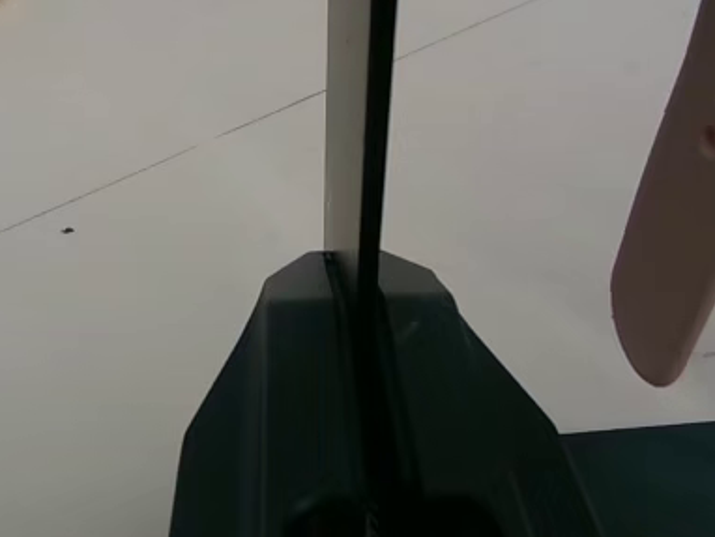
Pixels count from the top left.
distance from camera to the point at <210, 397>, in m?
Approximately 0.071 m
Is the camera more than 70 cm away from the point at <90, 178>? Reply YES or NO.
NO
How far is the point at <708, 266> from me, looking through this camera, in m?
Approximately 0.095 m
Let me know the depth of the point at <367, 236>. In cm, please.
Approximately 7.4 cm
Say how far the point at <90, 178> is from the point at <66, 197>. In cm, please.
Approximately 1.3 cm
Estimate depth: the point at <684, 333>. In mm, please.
Approximately 100 mm
